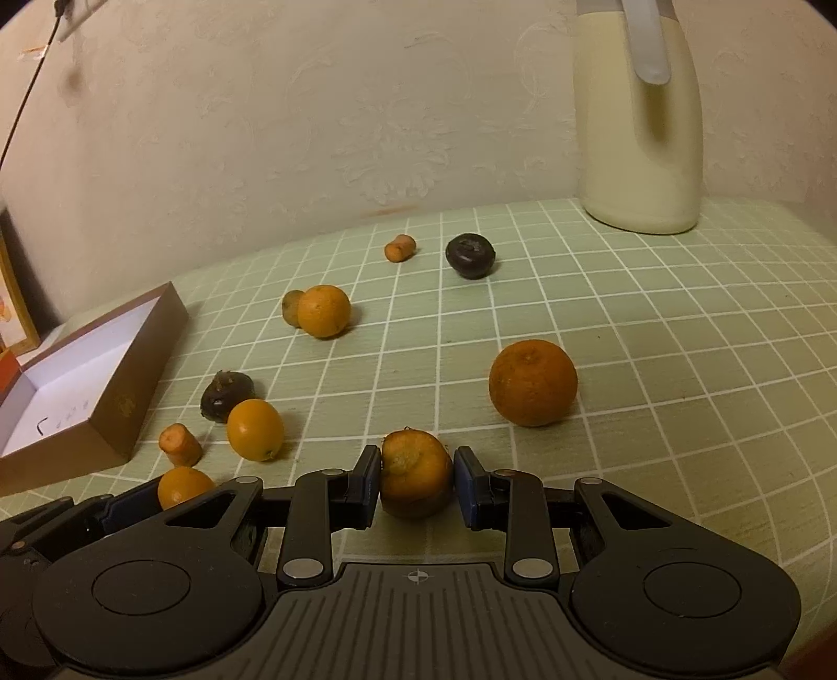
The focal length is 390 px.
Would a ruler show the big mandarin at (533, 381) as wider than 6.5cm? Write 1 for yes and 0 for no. 0
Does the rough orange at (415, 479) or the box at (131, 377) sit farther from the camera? The box.
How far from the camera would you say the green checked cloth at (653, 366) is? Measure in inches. ~7.8in.
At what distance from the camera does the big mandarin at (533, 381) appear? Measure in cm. ~16.8cm.
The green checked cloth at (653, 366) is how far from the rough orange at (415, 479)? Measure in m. ~0.158m.
